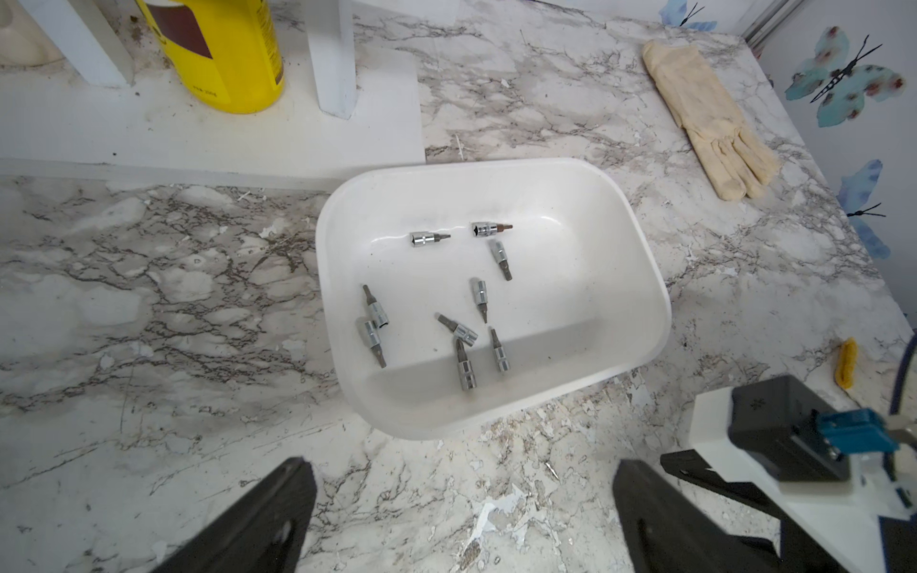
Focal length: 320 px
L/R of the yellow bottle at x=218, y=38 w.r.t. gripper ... Left
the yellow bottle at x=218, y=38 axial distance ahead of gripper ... 0.183 metres
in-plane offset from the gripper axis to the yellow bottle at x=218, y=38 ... Left: 0.152 metres, up: 0.130 metres
